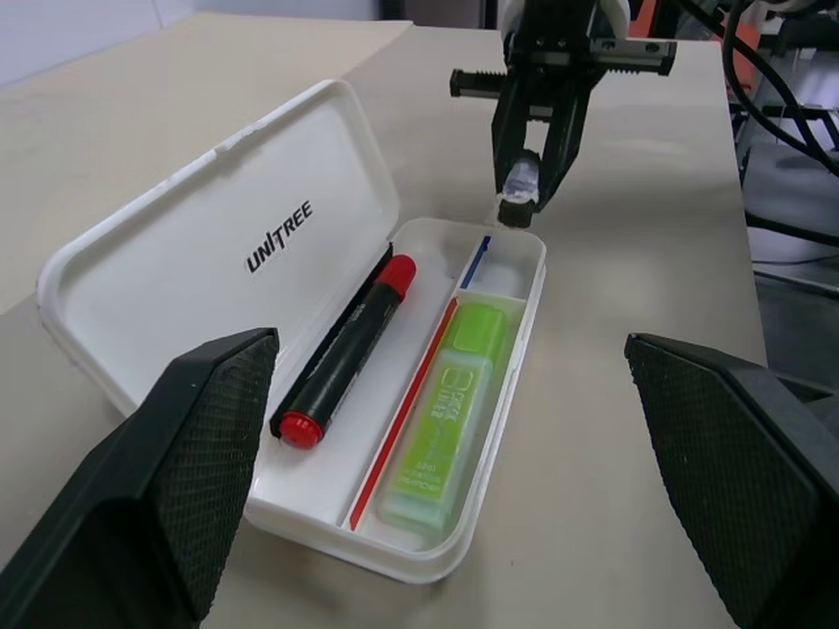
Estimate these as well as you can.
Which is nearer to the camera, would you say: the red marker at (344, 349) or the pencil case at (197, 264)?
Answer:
the pencil case
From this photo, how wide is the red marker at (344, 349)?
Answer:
approximately 1.7cm
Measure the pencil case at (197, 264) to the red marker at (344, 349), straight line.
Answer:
approximately 7.1cm
